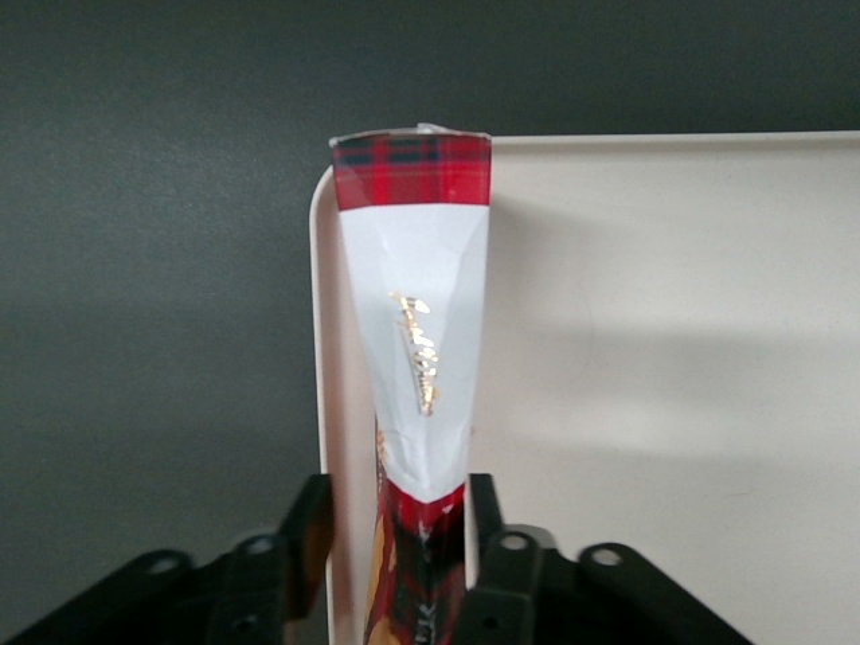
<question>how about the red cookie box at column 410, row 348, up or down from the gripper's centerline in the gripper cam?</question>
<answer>up</answer>
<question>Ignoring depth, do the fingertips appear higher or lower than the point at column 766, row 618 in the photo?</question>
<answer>higher</answer>
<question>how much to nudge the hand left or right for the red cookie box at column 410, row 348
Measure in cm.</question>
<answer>0.6 cm right</answer>
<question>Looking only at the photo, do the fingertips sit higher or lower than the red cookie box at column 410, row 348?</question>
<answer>lower</answer>
